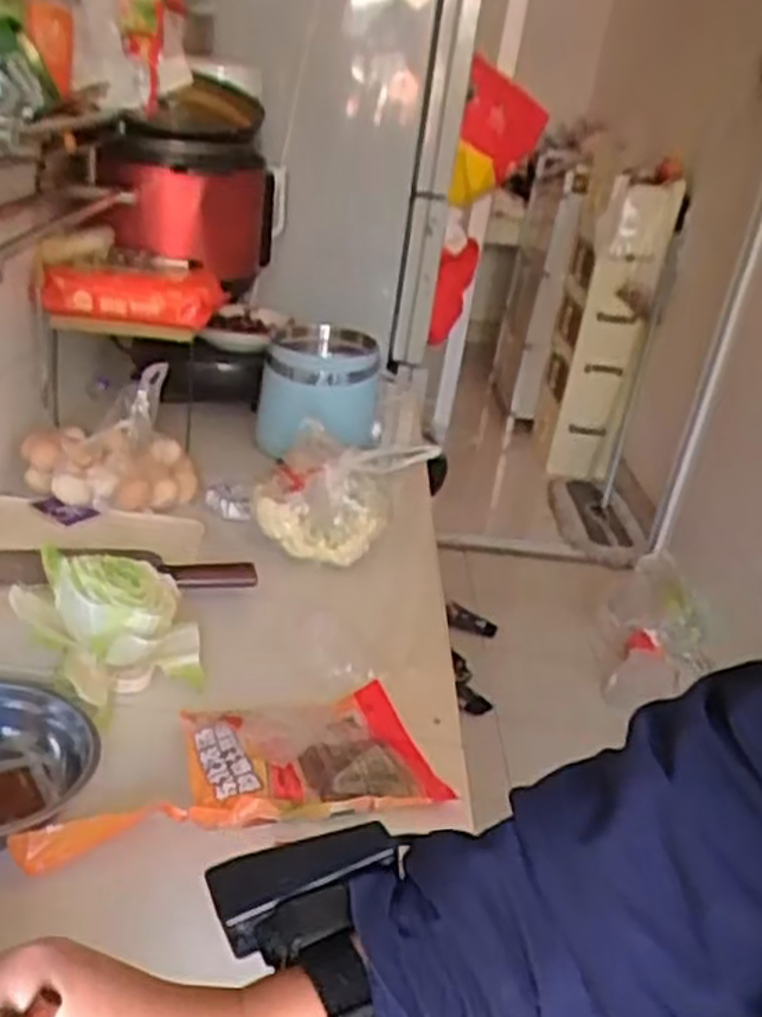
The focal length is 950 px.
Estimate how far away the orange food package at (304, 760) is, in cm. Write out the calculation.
Edges: (192, 799), (438, 775)
Physical size ≈ 22.0 cm
Size in the image = √((438 - 192)² + (799 - 775)²) = 247 px
Distance = focal length · physical size / size in the image = 950 · 22.0 / 247 = 84.6 cm
